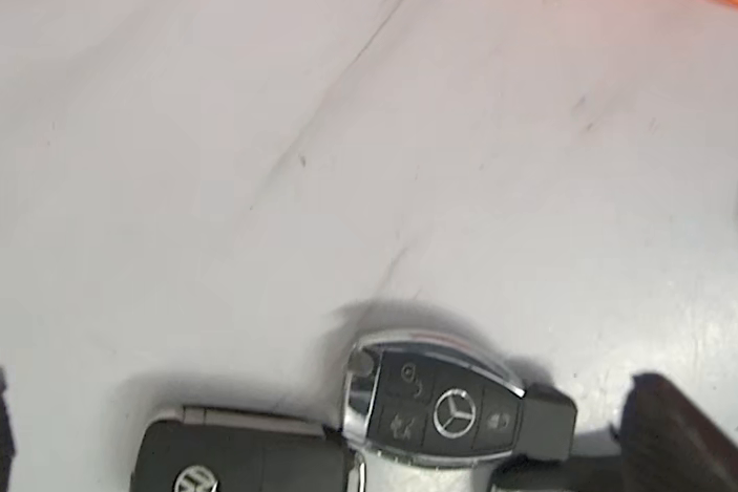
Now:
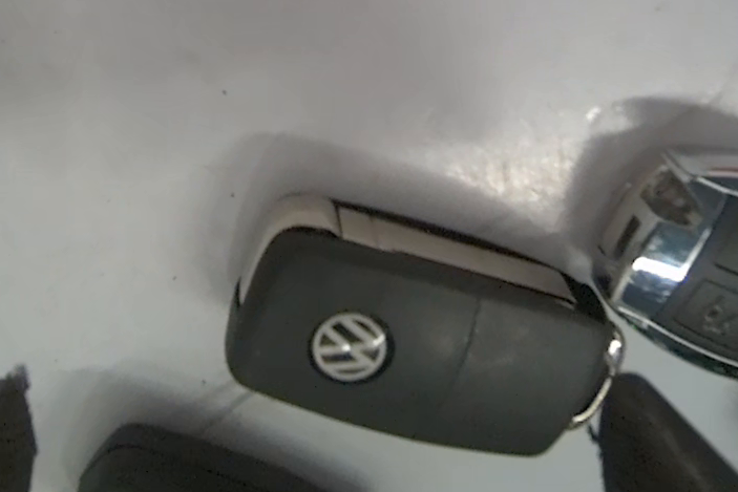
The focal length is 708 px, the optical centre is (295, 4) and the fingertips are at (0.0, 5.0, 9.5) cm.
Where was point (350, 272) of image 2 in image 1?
[188, 440]
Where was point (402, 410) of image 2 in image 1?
out of view
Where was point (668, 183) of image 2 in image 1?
[354, 352]
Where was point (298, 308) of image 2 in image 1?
[161, 469]
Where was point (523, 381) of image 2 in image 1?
out of view
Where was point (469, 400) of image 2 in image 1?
out of view
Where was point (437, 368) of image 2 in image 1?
out of view
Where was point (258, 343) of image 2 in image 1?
out of view
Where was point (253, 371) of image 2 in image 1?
out of view
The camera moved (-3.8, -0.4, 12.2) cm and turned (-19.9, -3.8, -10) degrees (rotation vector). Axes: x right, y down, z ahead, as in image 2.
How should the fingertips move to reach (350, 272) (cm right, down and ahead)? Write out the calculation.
In image 1: (188, 440)
Lens distortion: small
Without the rotation = (188, 440) rotated by (19.9, 3.8, 10) degrees = (202, 133)
Shift in x = 202 - 350 = -148 px
Pixels from centre = 202 - 295 = -93 px
Depth = (focal length * move right - pixels from centre * move ahead) / shift = (708 * (-3.8) - (-93) * 12.2) / (-148) = (-2690.4 - (-1134.6)) / (-148) = -1555.8 / (-148) = 10.5 cm
Right of the camera: about 0.8 cm
Down from the camera: about 3.7 cm
Offset = (right, down, depth) - fingertips = (0.8, 3.7, 10.5) - (0.0, 5.0, 9.5) = (0.8, -1.3, 1.0) cm
Between the fingers? maybe
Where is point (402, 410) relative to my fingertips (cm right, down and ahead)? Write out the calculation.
In image 1: out of view, so can't triangulate
Estimated depth: about 12.1 cm
Right of the camera: about 1.8 cm
Down from the camera: about 6.5 cm
Offset = (right, down, depth) - fingertips = (1.8, 6.5, 12.1) - (0.0, 5.0, 9.5) = (1.8, 1.5, 2.6) cm
Between the fingers? no
